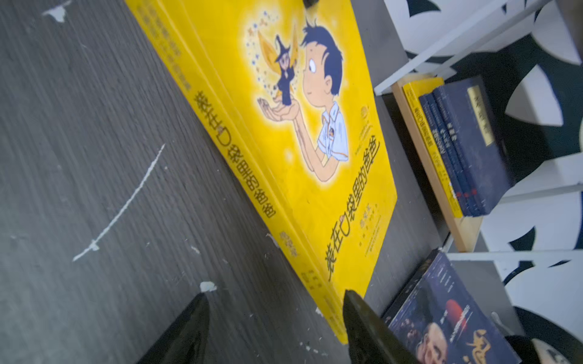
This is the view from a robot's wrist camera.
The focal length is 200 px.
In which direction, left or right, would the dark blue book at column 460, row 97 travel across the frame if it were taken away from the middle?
Right.
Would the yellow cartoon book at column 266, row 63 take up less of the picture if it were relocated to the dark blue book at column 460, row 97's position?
Yes.
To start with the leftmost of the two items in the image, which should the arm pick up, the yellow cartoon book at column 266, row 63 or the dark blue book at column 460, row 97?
The yellow cartoon book.
